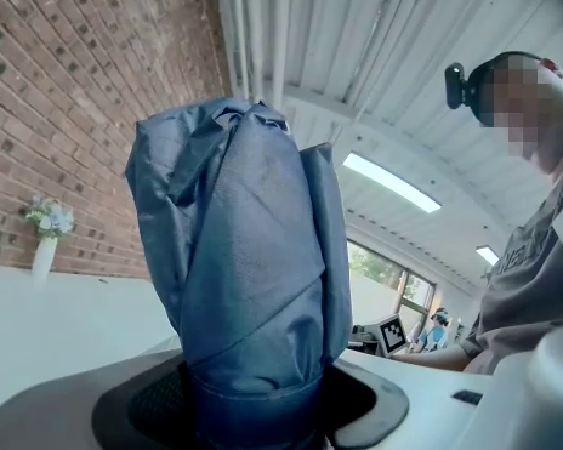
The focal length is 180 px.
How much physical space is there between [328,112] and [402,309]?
3.859 m

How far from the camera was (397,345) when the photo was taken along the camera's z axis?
0.863ft

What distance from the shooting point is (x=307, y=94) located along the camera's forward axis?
168.4 cm

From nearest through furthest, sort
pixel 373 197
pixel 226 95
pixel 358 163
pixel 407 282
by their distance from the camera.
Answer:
pixel 226 95, pixel 358 163, pixel 373 197, pixel 407 282

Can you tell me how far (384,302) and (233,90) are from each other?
4138 millimetres

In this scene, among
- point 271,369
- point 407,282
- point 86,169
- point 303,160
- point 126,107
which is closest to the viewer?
point 271,369

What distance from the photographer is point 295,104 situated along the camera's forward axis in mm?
1710

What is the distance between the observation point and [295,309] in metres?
0.069

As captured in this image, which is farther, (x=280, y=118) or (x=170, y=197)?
(x=280, y=118)

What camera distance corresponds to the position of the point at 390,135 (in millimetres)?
1669

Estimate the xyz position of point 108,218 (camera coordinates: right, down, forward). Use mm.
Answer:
(-909, -72, 729)

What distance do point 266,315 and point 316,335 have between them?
26mm

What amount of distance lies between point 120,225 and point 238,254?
118.7cm

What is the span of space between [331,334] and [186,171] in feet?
0.318

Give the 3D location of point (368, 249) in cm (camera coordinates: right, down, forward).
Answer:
(173.7, 44.1, 359.1)

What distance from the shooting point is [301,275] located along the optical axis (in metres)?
0.074

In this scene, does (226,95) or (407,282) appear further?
(407,282)

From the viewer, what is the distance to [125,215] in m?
0.853

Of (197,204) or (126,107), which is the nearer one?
(197,204)

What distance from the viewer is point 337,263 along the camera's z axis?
84 mm

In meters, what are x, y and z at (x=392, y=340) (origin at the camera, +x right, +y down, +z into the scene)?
(0.203, 0.189, 0.267)

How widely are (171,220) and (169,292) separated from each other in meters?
0.032

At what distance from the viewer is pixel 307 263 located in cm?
7.7
